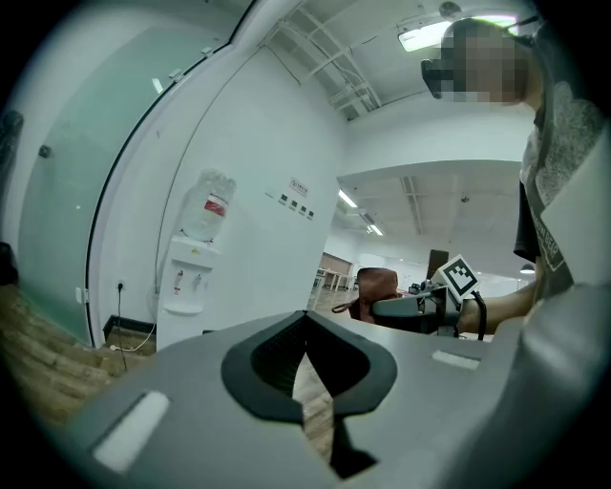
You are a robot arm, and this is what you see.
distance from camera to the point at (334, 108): 168 cm
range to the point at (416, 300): 19 cm
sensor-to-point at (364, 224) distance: 484 cm
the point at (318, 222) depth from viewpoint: 170 cm
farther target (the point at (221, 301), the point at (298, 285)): the point at (298, 285)
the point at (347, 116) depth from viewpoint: 189 cm
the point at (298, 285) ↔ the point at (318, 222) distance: 77 cm
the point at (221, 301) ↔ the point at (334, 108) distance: 282 cm
